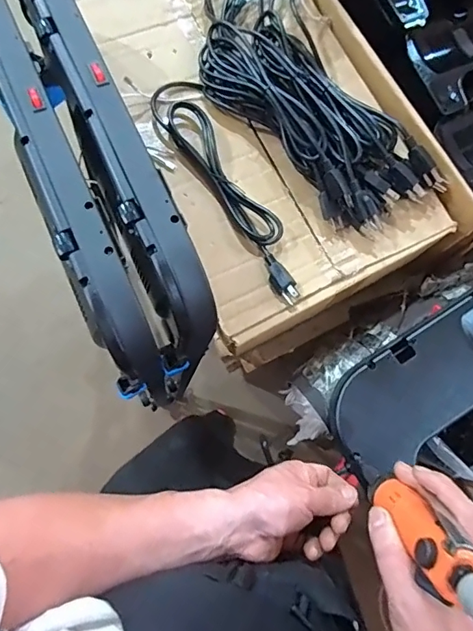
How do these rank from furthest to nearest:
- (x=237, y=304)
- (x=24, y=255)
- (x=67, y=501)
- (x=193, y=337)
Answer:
(x=24, y=255), (x=237, y=304), (x=193, y=337), (x=67, y=501)

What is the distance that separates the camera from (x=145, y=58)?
61.5 centimetres

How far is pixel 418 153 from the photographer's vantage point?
539 mm

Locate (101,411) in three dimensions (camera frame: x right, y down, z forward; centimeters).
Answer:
(-42.5, 29.5, 151.5)

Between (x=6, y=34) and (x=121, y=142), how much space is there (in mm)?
178

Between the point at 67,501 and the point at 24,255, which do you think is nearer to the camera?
the point at 67,501

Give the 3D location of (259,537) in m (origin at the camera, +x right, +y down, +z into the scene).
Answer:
(0.024, 0.210, 0.465)

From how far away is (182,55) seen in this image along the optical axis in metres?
0.619

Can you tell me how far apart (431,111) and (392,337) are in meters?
0.341

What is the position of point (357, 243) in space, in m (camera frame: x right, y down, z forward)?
(0.159, -0.095, 0.583)

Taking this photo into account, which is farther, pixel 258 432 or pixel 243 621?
pixel 258 432

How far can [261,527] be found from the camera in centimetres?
45.6

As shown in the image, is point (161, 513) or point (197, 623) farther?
point (161, 513)

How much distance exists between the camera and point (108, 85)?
1.507 feet

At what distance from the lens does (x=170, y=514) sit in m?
0.450

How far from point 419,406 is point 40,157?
500 mm

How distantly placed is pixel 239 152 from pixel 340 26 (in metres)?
0.240

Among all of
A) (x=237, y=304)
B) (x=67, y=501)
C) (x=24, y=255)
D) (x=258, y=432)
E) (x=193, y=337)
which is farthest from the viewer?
(x=24, y=255)

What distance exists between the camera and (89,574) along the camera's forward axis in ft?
1.372

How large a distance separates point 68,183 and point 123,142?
0.222ft

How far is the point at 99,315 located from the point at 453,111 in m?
0.589

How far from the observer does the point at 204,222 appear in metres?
0.583

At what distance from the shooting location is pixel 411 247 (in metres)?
0.575
